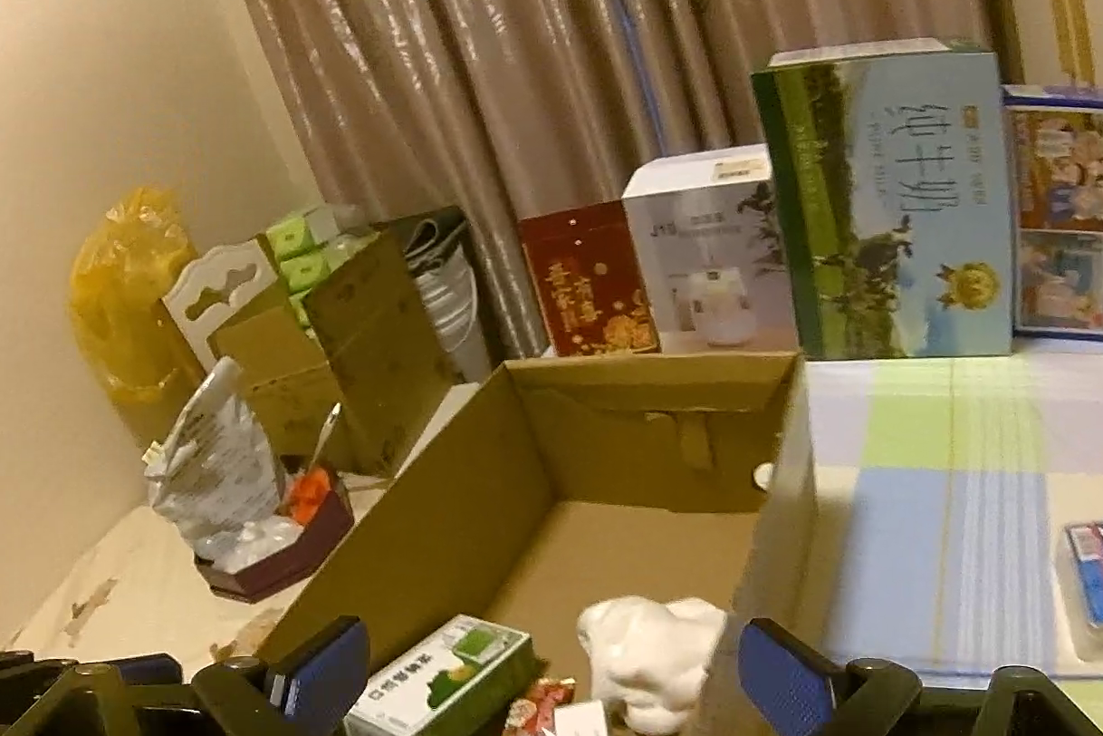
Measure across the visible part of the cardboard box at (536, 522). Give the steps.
Actual size ≈ 20.1 cm
Opposite edges: (533, 361), (539, 656)
Size in the image = sqrt((539 - 533)^2 + (656 - 361)^2) = 295 px
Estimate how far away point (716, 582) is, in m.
0.43
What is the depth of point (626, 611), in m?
0.37
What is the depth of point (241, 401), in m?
1.12
